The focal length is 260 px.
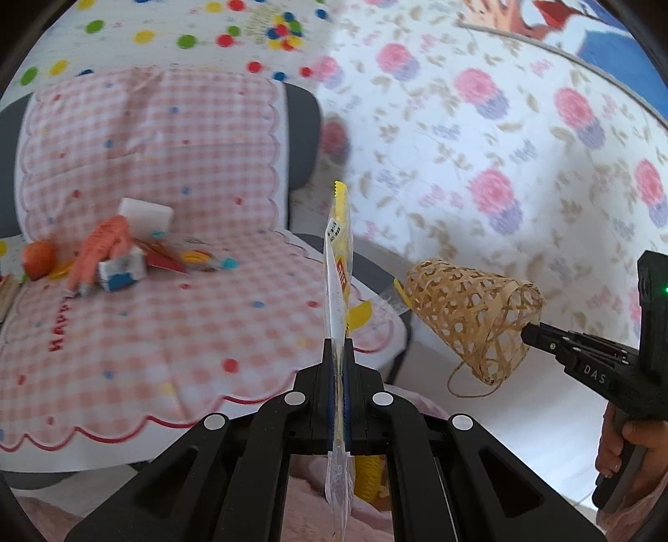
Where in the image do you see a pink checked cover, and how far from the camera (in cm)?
[167, 325], 22.8 cm

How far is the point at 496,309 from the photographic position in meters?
0.159

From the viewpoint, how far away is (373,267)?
1.547 feet

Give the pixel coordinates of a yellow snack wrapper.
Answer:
(339, 267)

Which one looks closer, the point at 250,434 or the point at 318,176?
the point at 250,434

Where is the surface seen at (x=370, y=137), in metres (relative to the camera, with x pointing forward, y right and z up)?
(0.637, 0.095, 0.413)

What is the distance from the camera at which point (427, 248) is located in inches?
24.73

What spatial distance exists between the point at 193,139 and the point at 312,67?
542mm

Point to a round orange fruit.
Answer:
(40, 259)

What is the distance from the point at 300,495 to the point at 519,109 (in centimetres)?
82.8

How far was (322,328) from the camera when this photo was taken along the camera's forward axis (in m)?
0.305

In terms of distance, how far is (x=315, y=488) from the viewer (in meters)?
0.292

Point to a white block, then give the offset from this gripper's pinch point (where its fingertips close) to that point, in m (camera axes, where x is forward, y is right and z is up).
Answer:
[146,213], offset (0.212, -0.325, 0.157)

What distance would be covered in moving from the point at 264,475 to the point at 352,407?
1.49 inches

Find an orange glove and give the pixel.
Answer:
[105, 246]

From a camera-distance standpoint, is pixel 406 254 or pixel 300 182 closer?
pixel 300 182

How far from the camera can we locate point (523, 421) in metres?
0.530

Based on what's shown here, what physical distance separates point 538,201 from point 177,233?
755 millimetres

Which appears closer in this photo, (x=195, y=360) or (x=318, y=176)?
(x=195, y=360)

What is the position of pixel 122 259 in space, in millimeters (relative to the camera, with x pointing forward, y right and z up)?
(229, -255, 30)

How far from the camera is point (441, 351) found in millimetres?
672

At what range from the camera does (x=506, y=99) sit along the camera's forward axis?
0.380 meters

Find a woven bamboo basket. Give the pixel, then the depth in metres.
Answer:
[472,313], 0.172 metres
